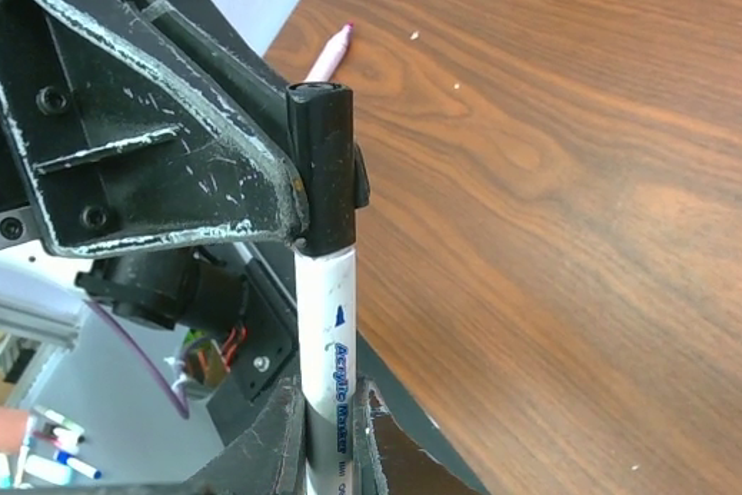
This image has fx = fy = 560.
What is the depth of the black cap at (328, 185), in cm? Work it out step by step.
Real size ~ 3.0 cm
Edge pixels: (322, 84), (332, 252)
Size in pixels = sqrt((332 - 322)**2 + (252 - 84)**2) = 168 px
Distance from the camera = focal length * real size / size in pixels = 560 * 3.0 / 168 = 10.0 cm
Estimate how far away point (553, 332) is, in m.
0.34
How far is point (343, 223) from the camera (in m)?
0.11
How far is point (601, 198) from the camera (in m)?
0.34
